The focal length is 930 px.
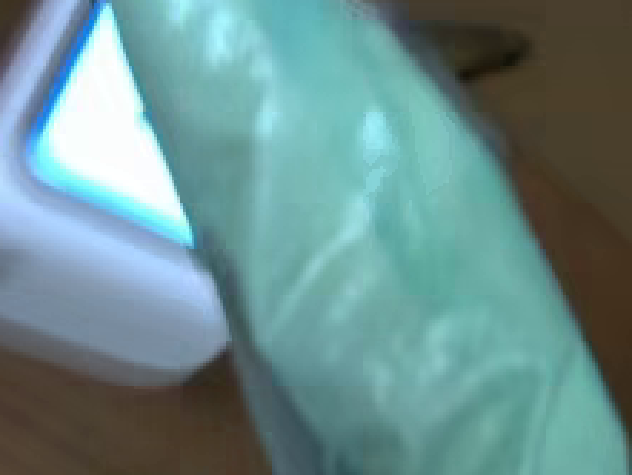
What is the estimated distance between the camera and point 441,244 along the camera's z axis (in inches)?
3.23

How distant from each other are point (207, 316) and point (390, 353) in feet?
0.702

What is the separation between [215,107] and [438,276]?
0.081ft

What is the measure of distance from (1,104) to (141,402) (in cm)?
11.3

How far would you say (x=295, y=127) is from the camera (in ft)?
0.279

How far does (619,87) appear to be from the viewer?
388 mm

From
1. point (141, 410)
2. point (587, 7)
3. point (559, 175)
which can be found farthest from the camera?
point (559, 175)

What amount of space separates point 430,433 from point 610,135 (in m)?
0.367

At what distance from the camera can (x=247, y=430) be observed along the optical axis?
1.149 ft

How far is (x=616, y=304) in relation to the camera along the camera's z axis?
1.510 ft

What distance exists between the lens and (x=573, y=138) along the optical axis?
42.9cm

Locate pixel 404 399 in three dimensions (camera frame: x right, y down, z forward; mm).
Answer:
(8, 14, 78)

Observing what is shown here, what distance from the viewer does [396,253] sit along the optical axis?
0.082 m

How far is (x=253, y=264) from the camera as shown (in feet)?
0.276

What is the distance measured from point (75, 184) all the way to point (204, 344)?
6.3 centimetres

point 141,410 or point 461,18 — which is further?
point 461,18

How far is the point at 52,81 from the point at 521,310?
22.0 cm

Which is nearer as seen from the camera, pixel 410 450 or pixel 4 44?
pixel 410 450

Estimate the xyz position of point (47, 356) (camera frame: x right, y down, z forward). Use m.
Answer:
(-0.084, 0.039, 0.327)

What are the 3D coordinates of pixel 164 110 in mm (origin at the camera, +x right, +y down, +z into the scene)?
(-13, -11, 89)

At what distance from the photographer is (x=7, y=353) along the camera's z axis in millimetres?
322

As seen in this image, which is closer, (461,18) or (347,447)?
(347,447)

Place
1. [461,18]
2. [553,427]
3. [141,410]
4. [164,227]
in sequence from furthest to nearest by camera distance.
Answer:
1. [461,18]
2. [141,410]
3. [164,227]
4. [553,427]
